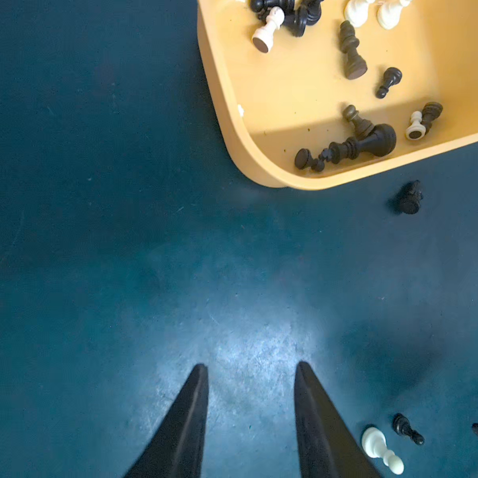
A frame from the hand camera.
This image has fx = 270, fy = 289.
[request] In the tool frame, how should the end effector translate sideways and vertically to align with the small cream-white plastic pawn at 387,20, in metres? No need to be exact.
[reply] You'd move 0.12 m to the right and 0.14 m up.
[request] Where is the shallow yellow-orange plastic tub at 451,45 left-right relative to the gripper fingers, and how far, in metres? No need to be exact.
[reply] It's 0.18 m to the right.
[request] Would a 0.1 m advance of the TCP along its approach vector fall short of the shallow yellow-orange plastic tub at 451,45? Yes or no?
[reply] Yes.
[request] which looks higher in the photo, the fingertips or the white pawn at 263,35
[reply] In the photo, the white pawn at 263,35 appears higher than the fingertips.
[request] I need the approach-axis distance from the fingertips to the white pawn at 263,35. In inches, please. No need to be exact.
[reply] Roughly 7 in.
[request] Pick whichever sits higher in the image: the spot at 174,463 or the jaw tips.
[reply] In the image, the jaw tips appear higher than the spot at 174,463.
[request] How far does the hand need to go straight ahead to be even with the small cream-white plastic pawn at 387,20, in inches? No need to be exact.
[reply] Roughly 9 in ahead of the tips.
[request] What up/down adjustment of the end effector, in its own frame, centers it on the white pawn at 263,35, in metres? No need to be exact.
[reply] The up/down move of the end effector in its own frame that lines it up with the white pawn at 263,35 is 0.12 m up.
